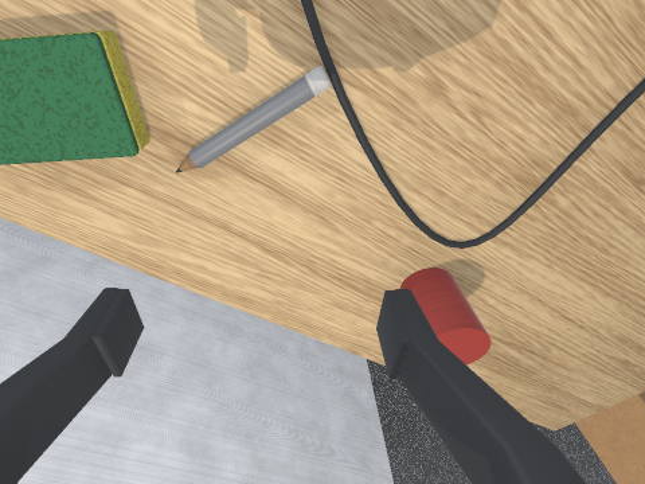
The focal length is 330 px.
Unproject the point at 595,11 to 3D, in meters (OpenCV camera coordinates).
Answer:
(0.148, -0.127, 0.197)

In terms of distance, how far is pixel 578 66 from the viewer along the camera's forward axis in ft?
0.70

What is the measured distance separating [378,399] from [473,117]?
2104 millimetres

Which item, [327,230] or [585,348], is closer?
[327,230]

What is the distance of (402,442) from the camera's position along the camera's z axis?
7.905 feet

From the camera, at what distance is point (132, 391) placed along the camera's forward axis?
50.9 cm

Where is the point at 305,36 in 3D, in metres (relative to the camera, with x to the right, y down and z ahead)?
(-0.011, -0.117, 0.186)

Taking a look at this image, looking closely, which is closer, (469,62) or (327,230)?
(469,62)

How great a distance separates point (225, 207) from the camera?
245 millimetres

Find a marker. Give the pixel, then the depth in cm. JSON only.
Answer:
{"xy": [257, 118], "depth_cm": 19.7}

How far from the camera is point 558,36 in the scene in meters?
0.20

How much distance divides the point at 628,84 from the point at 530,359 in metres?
0.29

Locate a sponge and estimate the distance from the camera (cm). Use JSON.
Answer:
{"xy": [38, 97], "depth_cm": 16.4}

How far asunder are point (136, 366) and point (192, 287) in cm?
37.2

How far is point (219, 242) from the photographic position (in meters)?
0.26

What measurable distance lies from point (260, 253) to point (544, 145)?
22.1 cm

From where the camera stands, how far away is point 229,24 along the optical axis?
178 millimetres

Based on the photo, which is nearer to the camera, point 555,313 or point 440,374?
point 440,374

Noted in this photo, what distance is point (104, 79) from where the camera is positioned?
0.16 m

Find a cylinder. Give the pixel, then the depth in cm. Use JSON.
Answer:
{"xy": [449, 313], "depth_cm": 25.7}
